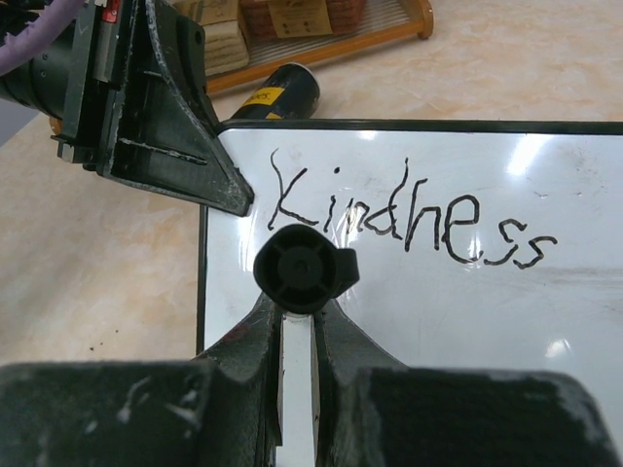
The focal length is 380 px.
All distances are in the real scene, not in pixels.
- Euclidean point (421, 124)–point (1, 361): 16.0 inches
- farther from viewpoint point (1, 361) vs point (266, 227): point (1, 361)
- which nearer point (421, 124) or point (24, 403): point (24, 403)
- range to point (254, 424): 2.6 inches
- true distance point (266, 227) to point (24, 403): 7.3 inches
